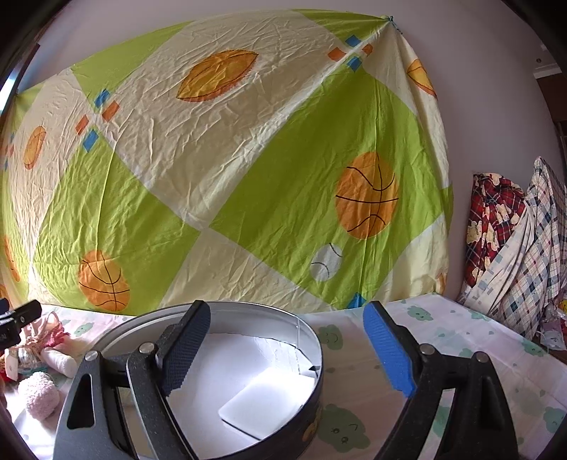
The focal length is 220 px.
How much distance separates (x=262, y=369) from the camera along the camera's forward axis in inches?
9.51

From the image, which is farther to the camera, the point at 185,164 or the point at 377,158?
the point at 377,158

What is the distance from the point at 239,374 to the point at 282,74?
486mm

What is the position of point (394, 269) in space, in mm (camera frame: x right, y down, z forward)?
(225, 54, 409)

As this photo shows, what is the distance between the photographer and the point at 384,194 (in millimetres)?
382

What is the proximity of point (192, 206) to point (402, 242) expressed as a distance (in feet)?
1.32

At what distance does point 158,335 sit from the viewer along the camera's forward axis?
0.27 meters

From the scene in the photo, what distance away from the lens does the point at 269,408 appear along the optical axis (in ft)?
0.50

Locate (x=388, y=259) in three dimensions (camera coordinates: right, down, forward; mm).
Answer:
(207, 33, 403)

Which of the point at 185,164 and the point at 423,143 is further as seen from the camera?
the point at 423,143

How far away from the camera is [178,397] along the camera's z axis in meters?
0.18

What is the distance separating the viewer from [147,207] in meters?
0.31

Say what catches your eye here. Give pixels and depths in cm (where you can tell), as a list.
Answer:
- tin [312,421]: 13.8 cm
- roll [61,360]
- ball [38,394]

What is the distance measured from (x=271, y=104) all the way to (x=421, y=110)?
0.34 metres

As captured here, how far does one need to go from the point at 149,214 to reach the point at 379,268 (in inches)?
17.26

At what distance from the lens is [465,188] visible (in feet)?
1.37

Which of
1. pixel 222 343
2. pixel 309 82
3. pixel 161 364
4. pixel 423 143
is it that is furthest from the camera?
pixel 423 143

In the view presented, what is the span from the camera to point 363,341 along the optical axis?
0.29m
